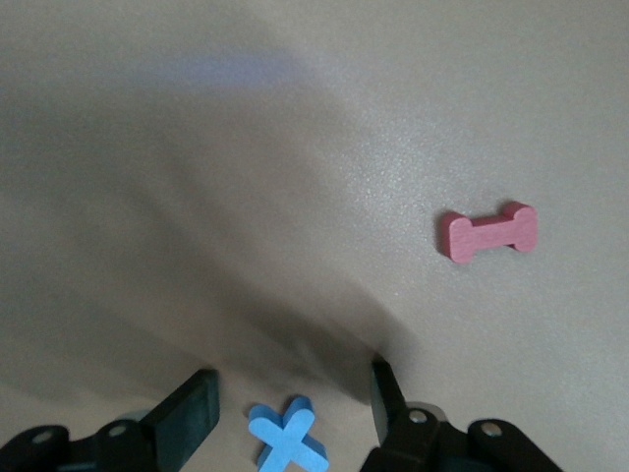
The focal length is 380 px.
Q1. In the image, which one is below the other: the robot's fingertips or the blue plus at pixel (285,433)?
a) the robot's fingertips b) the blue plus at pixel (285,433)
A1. b) the blue plus at pixel (285,433)

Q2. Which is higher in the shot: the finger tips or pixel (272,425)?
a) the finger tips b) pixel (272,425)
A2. a) the finger tips

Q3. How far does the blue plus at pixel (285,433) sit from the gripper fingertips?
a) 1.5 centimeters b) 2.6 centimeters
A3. b) 2.6 centimeters

